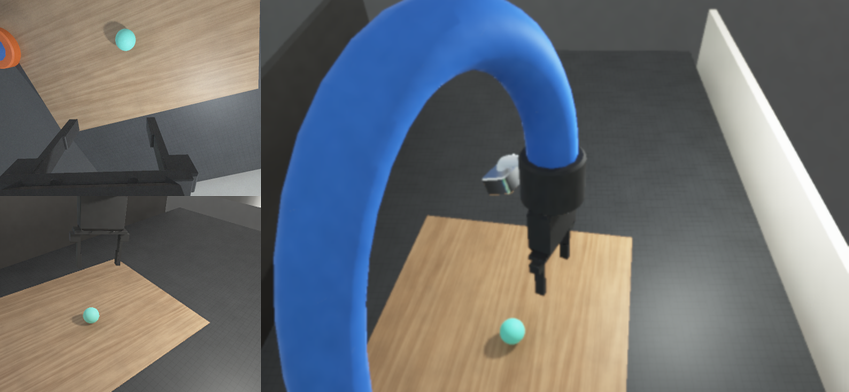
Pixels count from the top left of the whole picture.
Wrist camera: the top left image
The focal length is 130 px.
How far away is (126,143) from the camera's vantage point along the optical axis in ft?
1.301

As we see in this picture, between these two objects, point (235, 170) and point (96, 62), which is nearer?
point (96, 62)

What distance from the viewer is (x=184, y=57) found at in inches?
11.22

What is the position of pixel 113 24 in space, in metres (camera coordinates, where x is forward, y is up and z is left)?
(0.272, 0.149, 0.033)

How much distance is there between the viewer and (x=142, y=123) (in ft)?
1.194

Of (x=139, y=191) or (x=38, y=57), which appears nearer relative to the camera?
(x=139, y=191)

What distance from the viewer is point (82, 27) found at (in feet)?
0.920

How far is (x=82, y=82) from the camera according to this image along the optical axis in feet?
1.084

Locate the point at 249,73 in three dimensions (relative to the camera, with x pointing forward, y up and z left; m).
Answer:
(0.286, 0.052, -0.252)

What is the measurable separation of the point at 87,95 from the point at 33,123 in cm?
144.4

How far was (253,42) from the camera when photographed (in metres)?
0.263

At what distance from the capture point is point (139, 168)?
17.06 inches

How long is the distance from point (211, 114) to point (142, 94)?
7.12 inches

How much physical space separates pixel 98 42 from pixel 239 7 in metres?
0.273

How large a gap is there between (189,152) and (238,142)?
0.417 ft

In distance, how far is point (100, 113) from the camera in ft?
1.184

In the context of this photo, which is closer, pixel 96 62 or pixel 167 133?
pixel 96 62
